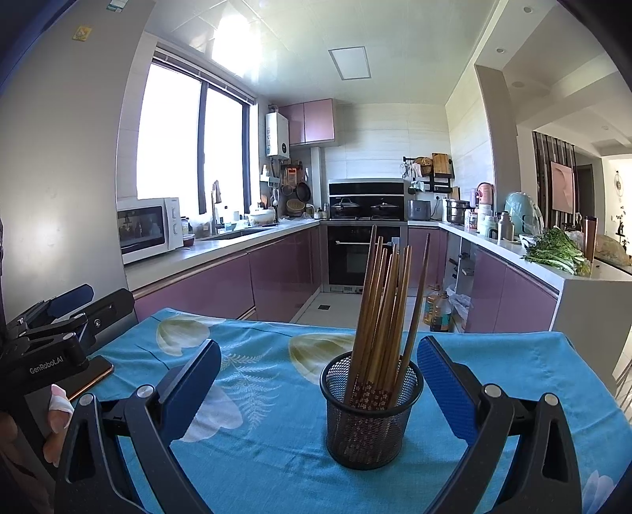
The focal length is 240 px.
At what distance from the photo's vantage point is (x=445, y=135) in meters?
2.321

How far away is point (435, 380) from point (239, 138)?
2.701m

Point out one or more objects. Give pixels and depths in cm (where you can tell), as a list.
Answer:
- oven [356, 253]: 248.6 cm
- blue floral tablecloth [269, 395]: 29.3 cm
- dark phone [93, 374]
- black mesh holder [370, 415]

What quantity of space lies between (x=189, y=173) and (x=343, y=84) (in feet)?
5.934

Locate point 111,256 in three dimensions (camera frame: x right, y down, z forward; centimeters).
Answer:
(-49.6, -4.3, 43.0)

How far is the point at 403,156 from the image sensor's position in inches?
100.44

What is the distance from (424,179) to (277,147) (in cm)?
172.4

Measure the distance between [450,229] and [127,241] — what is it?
2.066m

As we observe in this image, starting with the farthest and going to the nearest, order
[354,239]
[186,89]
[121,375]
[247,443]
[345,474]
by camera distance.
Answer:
[354,239] > [186,89] > [121,375] > [247,443] > [345,474]

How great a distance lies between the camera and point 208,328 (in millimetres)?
451

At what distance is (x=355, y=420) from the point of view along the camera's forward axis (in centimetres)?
15.9

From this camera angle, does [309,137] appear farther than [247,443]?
Yes

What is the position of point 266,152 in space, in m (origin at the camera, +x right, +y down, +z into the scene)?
(-0.546, -1.327, 2.386)

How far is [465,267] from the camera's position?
1.534 m

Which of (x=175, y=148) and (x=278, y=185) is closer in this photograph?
(x=175, y=148)

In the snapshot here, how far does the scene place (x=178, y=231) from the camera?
97.3cm

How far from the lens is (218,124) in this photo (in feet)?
5.930

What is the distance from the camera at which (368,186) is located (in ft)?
8.680
